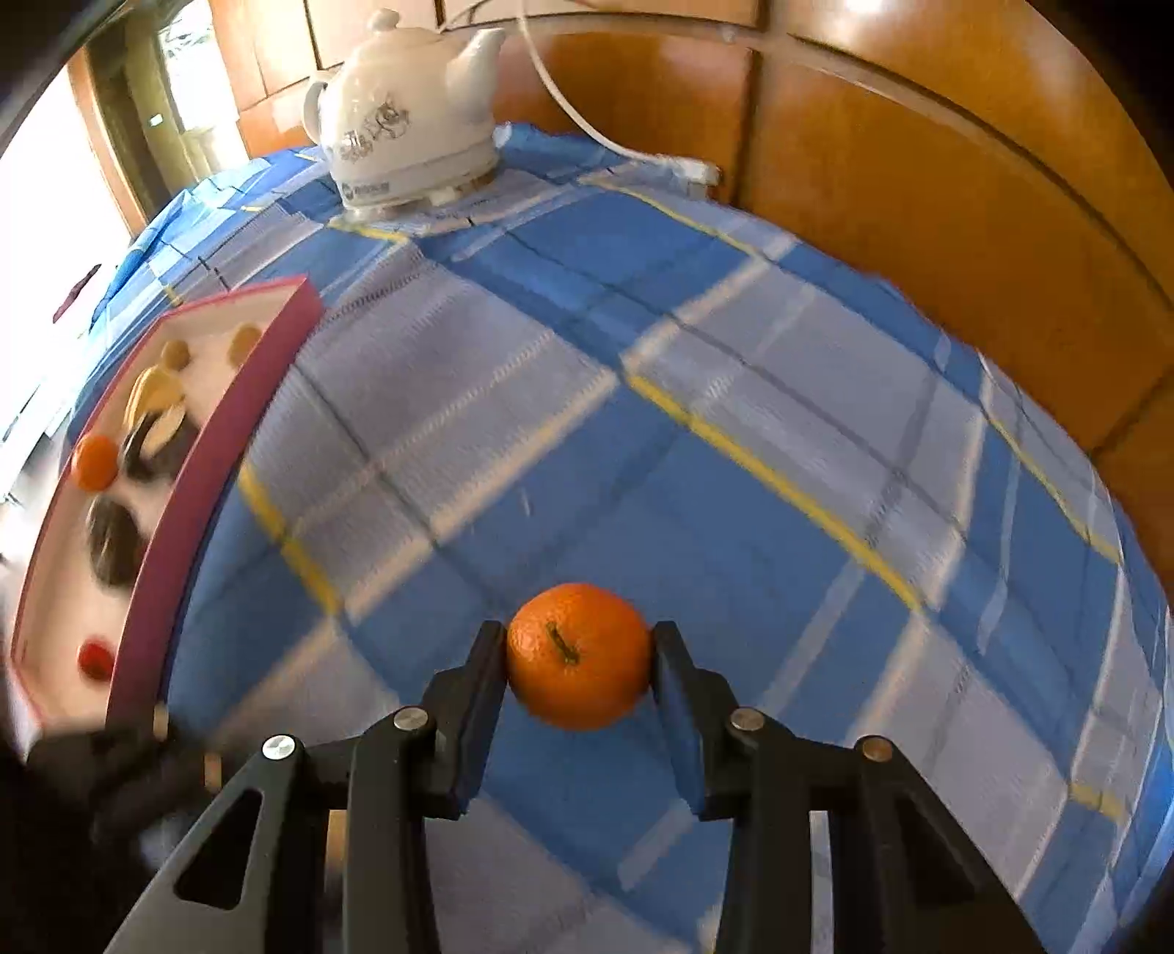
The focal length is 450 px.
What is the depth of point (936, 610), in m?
0.14
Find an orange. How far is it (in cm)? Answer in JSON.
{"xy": [577, 647], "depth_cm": 9.4}
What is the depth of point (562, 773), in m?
0.13
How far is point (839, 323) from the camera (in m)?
0.22
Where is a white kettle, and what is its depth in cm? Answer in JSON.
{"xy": [397, 147], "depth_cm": 23.2}
